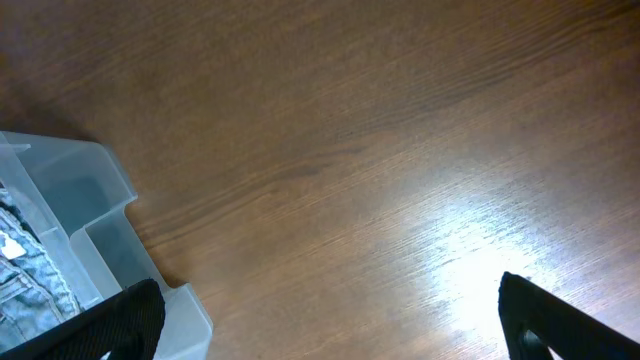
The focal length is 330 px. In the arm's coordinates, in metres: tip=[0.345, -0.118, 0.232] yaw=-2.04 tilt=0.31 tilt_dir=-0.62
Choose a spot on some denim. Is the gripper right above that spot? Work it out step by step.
Denim: at (38, 303)
Going straight down, the gripper lands at: (306, 185)
Error right in the picture: about -0.199 m
Error up in the picture: about -0.075 m
Picture right, in the arm's axes = (cos(yaw), sin(yaw)) = (cos(-2.04), sin(-2.04)) = (-0.452, -0.892)
Picture up, in the arm's axes = (-sin(yaw), cos(yaw)) = (0.892, -0.452)
Move = error right * picture right + error up * picture up = -0.199 * (-0.452, -0.892) + (-0.075) * (0.892, -0.452) = (0.023, 0.211) m
New position = tip + move = (0.345, -0.118) + (0.023, 0.211) = (0.368, 0.093) m
Length of the move = sqrt(0.023^2 + 0.211^2) = 0.212 m
Lined up (within 0.02 m)? 0.212 >= 0.02, so no
